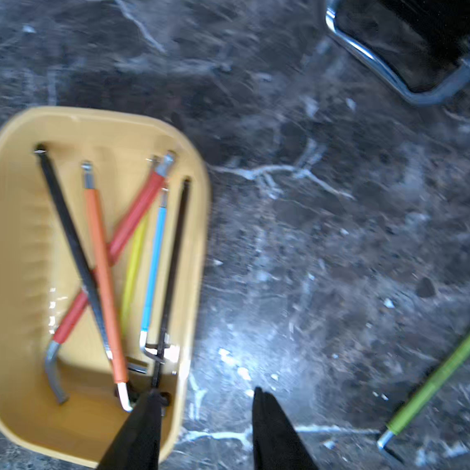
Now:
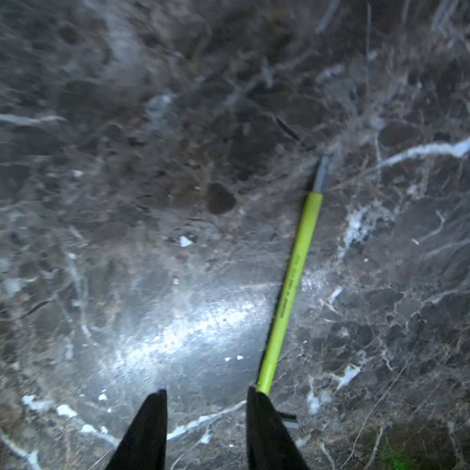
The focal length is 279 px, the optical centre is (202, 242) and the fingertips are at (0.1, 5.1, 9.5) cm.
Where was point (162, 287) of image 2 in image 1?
[357, 324]
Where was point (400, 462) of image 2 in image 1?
out of view
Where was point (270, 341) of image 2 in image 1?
[413, 397]
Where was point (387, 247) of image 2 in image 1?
out of view
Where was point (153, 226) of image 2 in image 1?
[373, 284]
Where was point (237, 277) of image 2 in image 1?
[411, 343]
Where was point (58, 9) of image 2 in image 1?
[385, 143]
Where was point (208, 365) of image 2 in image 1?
[359, 392]
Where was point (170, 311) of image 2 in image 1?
[354, 342]
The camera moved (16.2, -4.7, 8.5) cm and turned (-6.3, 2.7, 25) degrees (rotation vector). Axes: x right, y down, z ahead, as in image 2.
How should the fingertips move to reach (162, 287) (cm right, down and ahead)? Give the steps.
In image 1: (357, 324)
Lens distortion: small
Without the rotation = (357, 324) rotated by (6.3, -2.7, -25) degrees = (352, 224)
Parallax in x = 352 - 162 = 190 px
Pixels from centre = 352 - 202 = 150 px
Depth = (focal length × move right - pixels from centre × move ahead) / parallax = (279 × 16.2 - 150 × 8.5) / 190 = (4519.8 - 1275) / 190 = 3244.8 / 190 = 17.1 cm
Right of the camera ≈ -2.4 cm
Down from the camera ≈ 2.6 cm
From the fingertips = (right, down, depth) - fingertips = (-2.4, 2.6, 17.1) - (0.1, 5.1, 9.5) = (-2.5, -2.5, 7.6) cm
Between the fingers? no
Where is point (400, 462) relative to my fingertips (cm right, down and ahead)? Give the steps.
In image 1: out of view, so can't triangulate
Estimated depth ≈ 19.8 cm
Right of the camera ≈ 14.2 cm
Down from the camera ≈ 14.7 cm
From the fingertips = (right, down, depth) - fingertips = (14.2, 14.7, 19.8) - (0.1, 5.1, 9.5) = (14.1, 9.6, 10.3) cm
Between the fingers? no
